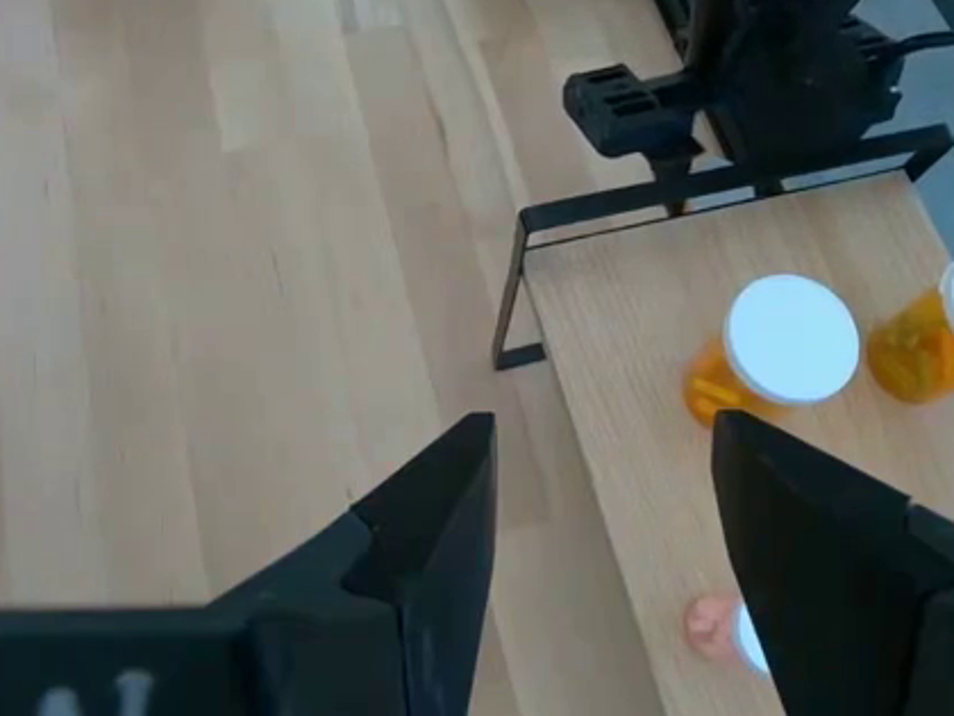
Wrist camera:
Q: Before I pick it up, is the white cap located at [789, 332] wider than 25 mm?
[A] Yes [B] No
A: [A]
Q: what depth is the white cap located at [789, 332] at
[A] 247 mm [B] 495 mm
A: [A]
